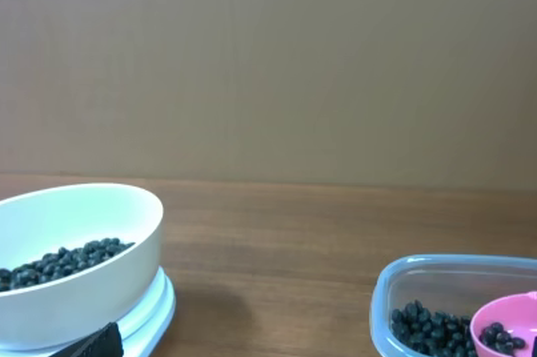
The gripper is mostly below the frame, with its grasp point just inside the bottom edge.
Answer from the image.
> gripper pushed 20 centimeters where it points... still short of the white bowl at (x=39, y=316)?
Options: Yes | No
No
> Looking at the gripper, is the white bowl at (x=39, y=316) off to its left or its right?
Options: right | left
left
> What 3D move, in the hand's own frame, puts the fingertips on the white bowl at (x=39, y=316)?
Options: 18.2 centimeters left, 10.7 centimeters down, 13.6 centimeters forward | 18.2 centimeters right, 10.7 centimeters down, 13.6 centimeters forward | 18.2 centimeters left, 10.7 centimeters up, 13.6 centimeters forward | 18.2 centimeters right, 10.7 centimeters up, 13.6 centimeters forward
18.2 centimeters left, 10.7 centimeters down, 13.6 centimeters forward
